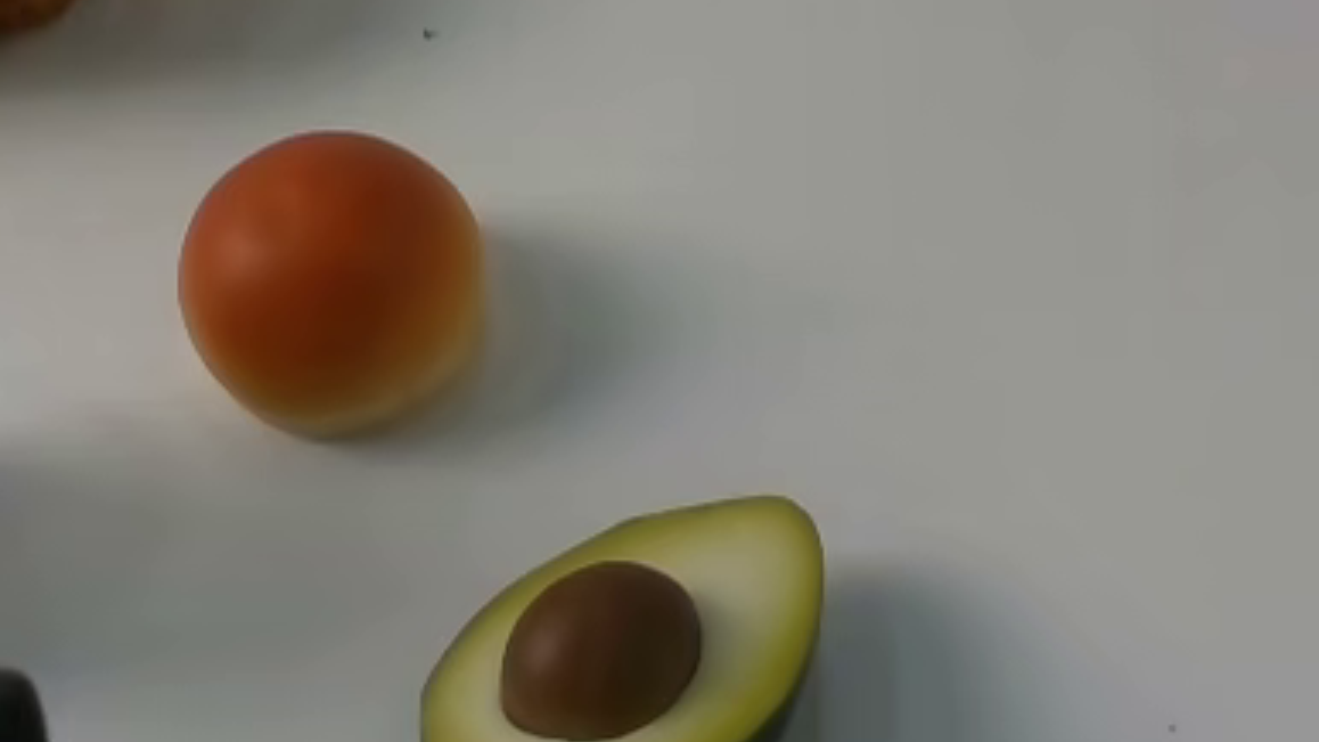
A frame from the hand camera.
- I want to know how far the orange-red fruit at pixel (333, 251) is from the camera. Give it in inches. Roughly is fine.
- It's roughly 17 in from the lens.
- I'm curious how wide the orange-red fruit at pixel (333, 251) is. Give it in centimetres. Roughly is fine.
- 6 cm
